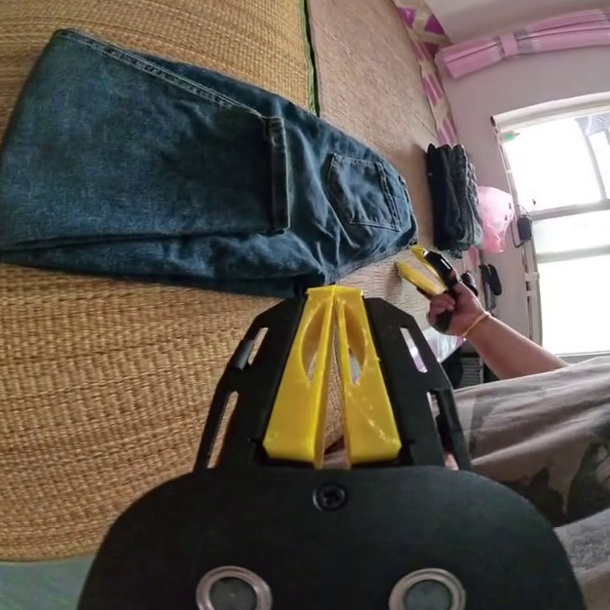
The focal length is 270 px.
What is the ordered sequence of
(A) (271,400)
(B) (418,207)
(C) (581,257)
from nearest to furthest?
(A) (271,400) < (B) (418,207) < (C) (581,257)

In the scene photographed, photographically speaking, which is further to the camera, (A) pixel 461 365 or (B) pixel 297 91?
(A) pixel 461 365

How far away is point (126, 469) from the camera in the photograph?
245 millimetres

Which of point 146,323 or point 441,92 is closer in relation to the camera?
point 146,323

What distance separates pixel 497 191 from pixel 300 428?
1706mm

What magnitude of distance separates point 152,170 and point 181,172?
0.037 m

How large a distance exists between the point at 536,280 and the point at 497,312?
415 millimetres

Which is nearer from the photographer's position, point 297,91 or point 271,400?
point 271,400

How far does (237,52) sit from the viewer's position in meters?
0.350

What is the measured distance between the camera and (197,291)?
1.067ft

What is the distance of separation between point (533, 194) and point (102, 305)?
256.0cm

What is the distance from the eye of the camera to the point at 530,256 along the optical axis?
1.644 meters

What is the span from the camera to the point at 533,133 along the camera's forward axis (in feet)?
4.677

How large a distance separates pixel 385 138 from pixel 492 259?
160.9 centimetres

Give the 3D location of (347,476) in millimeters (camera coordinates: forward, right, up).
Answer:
(53, 8, -37)

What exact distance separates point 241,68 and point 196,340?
1.453 feet

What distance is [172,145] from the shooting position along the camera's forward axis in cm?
28.6

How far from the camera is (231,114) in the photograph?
333mm

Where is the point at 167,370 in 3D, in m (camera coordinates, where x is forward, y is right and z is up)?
(0.293, -0.159, -0.076)

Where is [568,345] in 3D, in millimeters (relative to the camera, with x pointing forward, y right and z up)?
(1549, 2092, -374)

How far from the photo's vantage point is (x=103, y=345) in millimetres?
246

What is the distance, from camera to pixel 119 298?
0.855 ft

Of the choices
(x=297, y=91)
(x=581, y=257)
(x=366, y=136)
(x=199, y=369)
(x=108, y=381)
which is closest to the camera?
(x=108, y=381)
